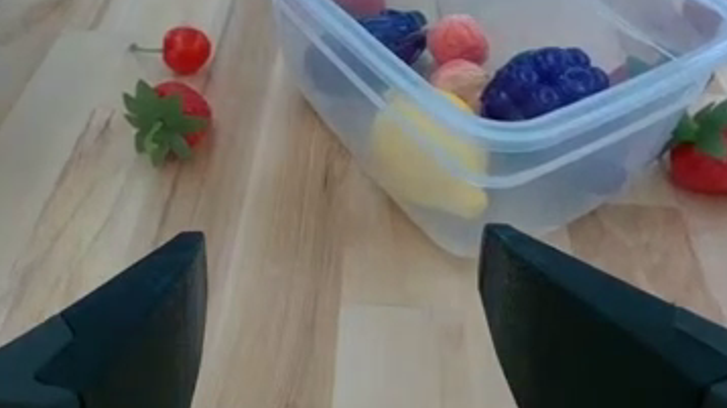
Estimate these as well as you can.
If motion from the yellow lemon's position to the strawberry at 715,167's position continued one more equal step, would it end up to the left or right of the strawberry at 715,167?
right
A person facing the same way as the camera: which side of the strawberry at 715,167 is the pink fruit at 455,35 on for them, right or left?
left
